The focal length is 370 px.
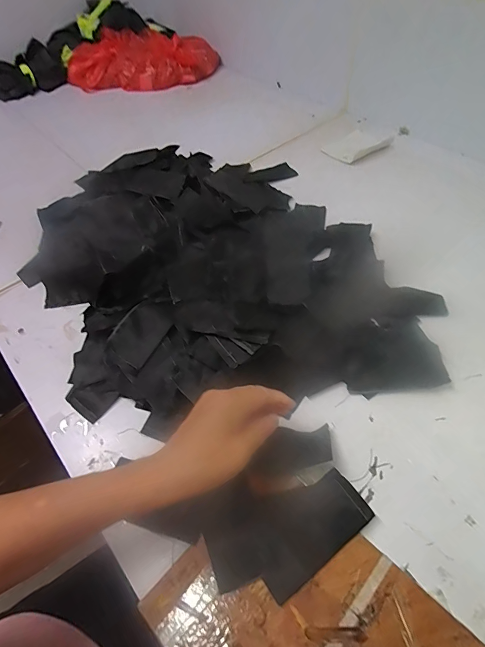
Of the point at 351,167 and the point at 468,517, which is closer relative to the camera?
the point at 468,517

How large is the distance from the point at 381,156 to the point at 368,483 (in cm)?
63.7

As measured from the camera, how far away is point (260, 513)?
14.18 inches

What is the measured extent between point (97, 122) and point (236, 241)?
987mm

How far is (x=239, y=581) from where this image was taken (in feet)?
1.082

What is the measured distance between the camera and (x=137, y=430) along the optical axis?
0.431m

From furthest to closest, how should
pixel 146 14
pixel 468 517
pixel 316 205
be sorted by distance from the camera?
pixel 146 14
pixel 316 205
pixel 468 517

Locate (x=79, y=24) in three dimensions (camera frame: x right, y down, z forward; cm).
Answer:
(-48.7, -89.2, 110.9)

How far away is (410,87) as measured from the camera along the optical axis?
0.801 m

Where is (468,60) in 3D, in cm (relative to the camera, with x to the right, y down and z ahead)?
(44.8, -52.3, 73.7)

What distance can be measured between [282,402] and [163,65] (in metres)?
1.075

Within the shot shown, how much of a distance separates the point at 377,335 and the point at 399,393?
0.076 metres

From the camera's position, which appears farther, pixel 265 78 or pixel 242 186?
pixel 265 78

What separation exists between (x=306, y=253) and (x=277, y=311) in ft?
0.298

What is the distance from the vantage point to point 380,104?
2.743 feet

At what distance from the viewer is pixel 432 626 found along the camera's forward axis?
30.2 centimetres

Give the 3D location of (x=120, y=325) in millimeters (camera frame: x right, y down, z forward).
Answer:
(-150, 2, 458)

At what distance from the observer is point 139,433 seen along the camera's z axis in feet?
1.413

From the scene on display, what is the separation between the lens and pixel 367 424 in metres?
0.420

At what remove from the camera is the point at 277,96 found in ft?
3.326

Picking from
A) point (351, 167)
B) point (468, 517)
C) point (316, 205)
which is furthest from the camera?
point (351, 167)

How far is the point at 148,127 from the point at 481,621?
4.426ft
